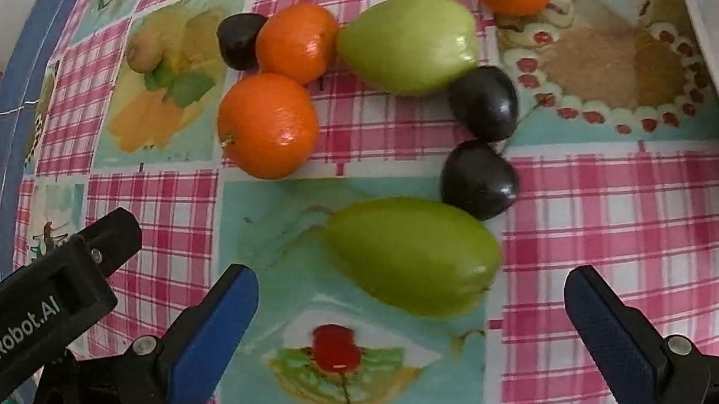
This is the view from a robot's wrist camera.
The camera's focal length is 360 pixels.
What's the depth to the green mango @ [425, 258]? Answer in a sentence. I'd estimate 10.0 cm.
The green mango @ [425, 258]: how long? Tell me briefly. Best guess, 5.4 cm.
